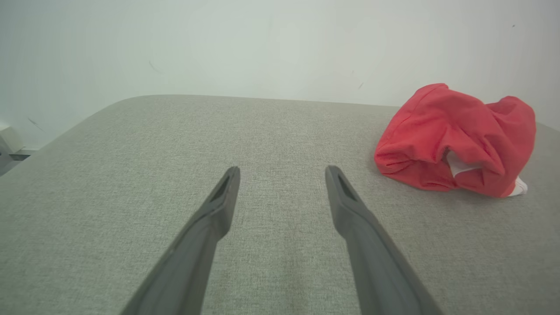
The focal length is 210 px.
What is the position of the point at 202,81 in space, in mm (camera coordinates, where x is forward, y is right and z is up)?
(591, -220, 246)

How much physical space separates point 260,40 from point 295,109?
276 millimetres

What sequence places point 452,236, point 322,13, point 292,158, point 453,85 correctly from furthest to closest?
point 453,85 > point 322,13 > point 292,158 > point 452,236

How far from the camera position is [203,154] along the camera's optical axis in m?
0.27

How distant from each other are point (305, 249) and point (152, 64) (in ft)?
2.10

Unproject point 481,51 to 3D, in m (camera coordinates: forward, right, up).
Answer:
(0.553, 0.557, 0.323)

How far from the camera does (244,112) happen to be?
14.61 inches

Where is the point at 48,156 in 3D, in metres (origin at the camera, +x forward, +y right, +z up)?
(0.254, -0.297, 0.015)

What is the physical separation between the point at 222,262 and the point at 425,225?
0.637 feet

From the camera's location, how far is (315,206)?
0.21 metres

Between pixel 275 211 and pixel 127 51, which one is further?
pixel 127 51

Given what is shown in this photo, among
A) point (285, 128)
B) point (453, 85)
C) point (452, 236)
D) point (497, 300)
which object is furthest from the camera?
point (453, 85)

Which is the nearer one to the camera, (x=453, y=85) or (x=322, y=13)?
(x=322, y=13)

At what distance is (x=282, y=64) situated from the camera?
573 millimetres

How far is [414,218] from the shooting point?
20.9 centimetres

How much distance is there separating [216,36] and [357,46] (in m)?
0.37

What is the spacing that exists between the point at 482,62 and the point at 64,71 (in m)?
1.19

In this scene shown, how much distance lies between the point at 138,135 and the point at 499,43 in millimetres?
893

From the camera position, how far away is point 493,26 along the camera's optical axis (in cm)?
51.7

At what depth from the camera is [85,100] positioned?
61.1 cm

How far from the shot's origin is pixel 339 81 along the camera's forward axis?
0.60 metres

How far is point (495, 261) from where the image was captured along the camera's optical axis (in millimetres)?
181

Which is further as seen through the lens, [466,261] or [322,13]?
[322,13]
